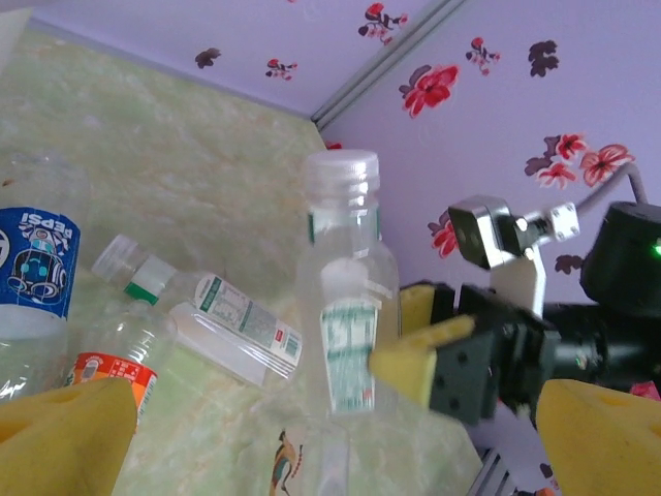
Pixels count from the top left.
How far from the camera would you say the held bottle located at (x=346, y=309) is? 22.2 centimetres
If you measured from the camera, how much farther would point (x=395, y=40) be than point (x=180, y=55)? 17.3 centimetres
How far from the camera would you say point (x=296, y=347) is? 39.7 centimetres
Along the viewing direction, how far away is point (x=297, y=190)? 66.3 centimetres
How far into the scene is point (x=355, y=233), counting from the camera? 21.6 centimetres
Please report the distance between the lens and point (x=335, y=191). 20.6 centimetres
